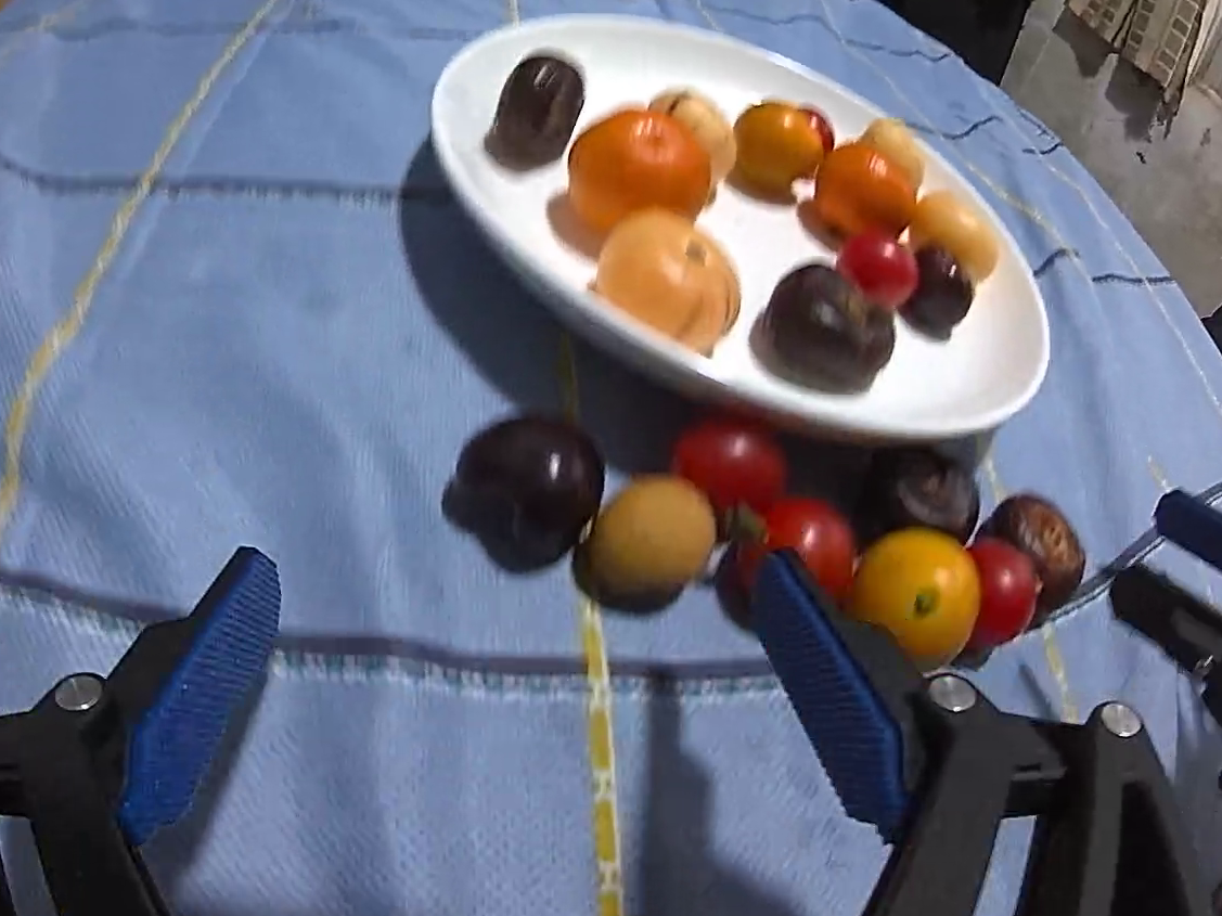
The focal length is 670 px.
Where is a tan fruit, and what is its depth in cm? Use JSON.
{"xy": [659, 270], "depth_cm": 16.9}
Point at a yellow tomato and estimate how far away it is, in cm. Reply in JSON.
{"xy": [917, 588], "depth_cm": 12.5}
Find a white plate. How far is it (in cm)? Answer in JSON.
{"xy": [966, 383], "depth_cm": 20.0}
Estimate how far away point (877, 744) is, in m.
0.063
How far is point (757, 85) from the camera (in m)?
0.309
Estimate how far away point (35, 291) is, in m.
0.182
